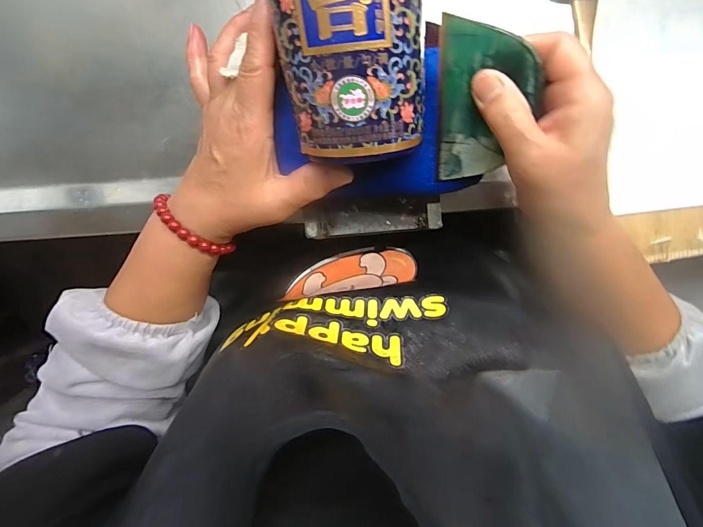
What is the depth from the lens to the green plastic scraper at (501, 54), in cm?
23.0
